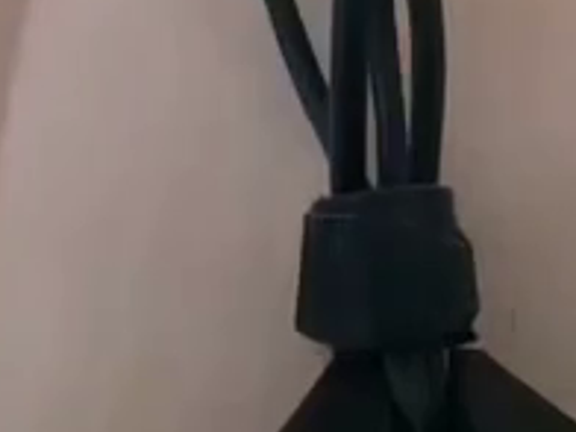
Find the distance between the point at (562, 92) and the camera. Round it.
Approximately 12 cm.
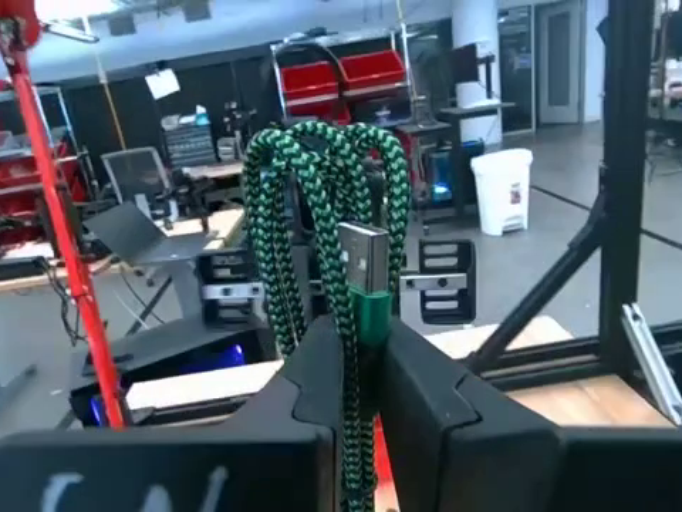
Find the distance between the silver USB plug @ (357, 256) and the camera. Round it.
Approximately 10 cm.
